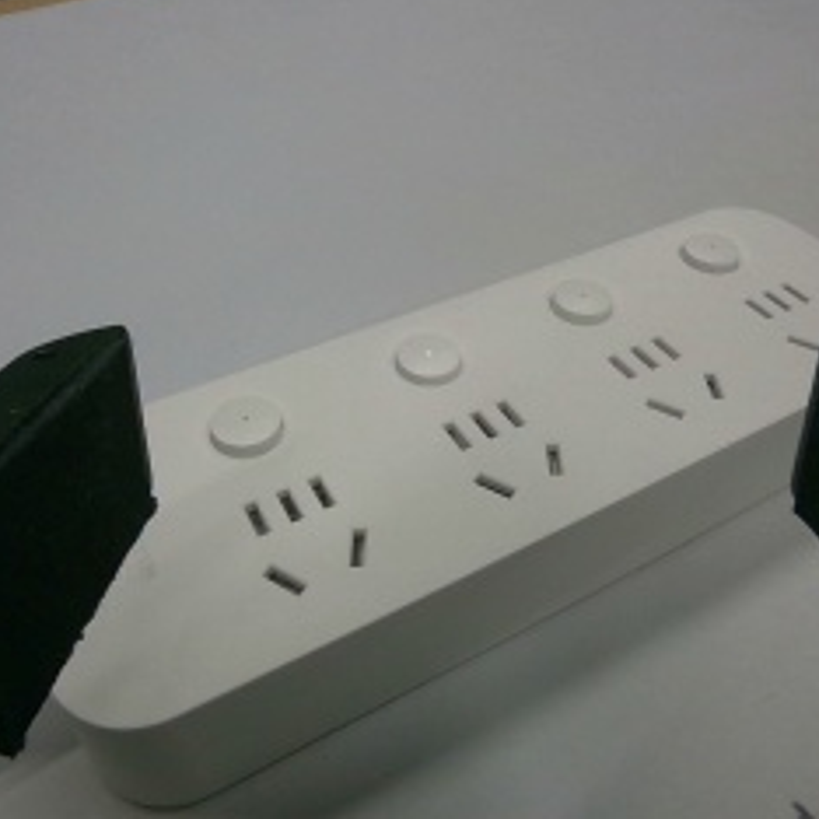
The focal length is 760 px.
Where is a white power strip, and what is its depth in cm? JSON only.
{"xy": [435, 474], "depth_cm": 14.5}
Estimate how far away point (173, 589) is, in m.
0.126
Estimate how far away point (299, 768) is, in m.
0.135
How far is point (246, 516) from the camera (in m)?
0.138
